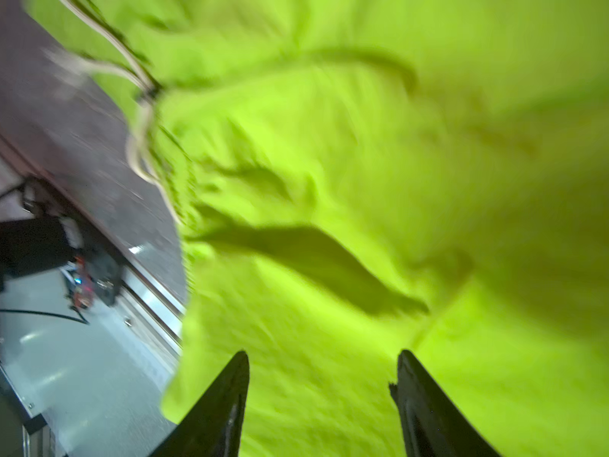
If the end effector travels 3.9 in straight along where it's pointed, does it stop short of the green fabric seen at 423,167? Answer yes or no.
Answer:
No
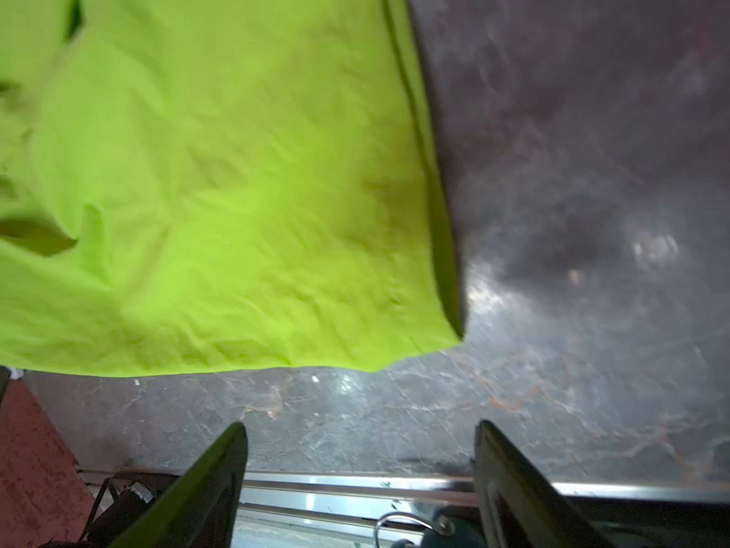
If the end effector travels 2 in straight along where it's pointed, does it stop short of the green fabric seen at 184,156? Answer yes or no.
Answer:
Yes
